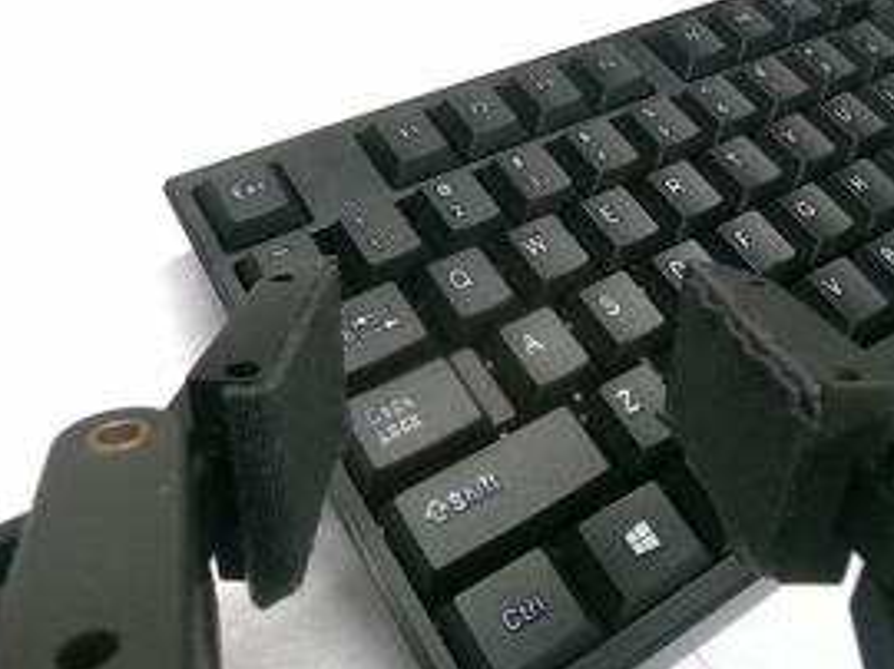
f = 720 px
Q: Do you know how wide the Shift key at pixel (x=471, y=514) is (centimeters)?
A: 1.8 centimeters
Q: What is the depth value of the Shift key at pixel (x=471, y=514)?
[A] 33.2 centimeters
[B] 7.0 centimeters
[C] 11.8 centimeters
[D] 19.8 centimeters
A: C
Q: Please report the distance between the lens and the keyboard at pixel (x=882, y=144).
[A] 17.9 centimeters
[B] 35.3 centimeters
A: A
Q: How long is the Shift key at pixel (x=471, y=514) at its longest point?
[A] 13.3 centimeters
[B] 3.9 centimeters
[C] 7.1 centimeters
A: B
